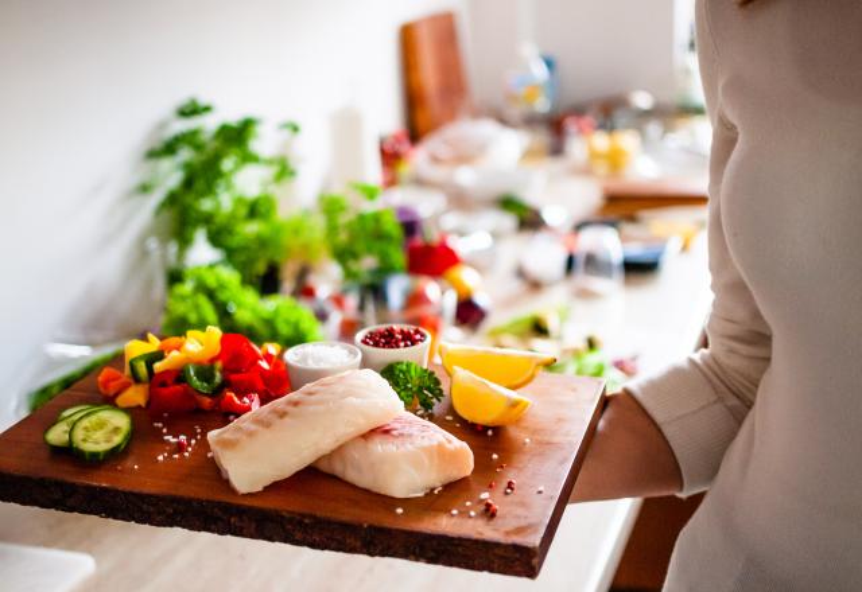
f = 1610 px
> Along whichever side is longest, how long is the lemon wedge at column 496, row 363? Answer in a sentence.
I'd say 0.082 m.
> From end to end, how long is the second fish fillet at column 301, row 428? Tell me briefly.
About 0.121 m, I think.
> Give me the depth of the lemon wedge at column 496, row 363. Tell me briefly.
Looks like 1.157 m.
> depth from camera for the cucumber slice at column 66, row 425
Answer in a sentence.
The depth is 1.086 m.
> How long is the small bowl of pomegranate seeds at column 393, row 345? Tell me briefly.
0.053 m end to end.
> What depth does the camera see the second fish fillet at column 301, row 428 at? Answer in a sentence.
It's 1.029 m away.
